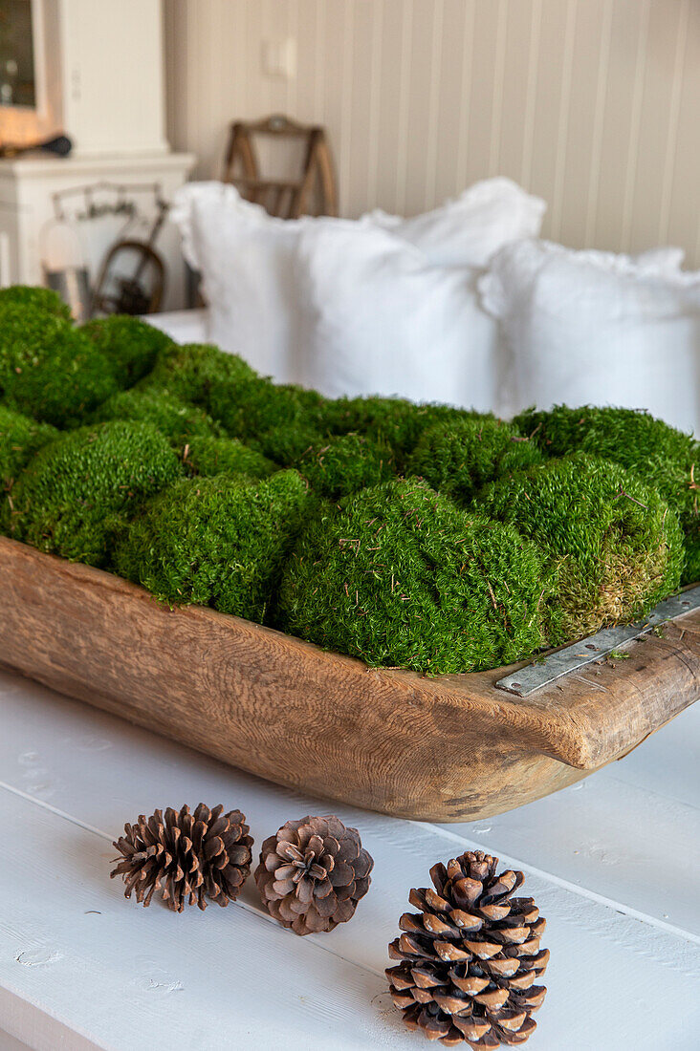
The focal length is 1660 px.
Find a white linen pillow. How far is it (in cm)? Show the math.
Pixel: (394, 319)
Edges: (299, 252), (497, 393)
Span in pixels = √((497 - 299)² + (393 - 252)²) = 243 px
Actual span ≈ 49.2 cm
Distance from the camera = focal length · actual span / span in pixels = 1660 · 49.2 / 243 = 336.1 cm
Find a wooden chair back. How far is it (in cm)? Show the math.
Pixel: (282, 188)
Edges: (229, 139), (337, 198)
Span in pixels = √((337 - 229)² + (198 - 139)²) = 123 px
Actual span ≈ 34.9 cm
Distance from the camera = focal length · actual span / span in pixels = 1660 · 34.9 / 123 = 471.0 cm
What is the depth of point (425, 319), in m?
3.348
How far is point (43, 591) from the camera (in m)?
2.075
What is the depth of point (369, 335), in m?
3.363
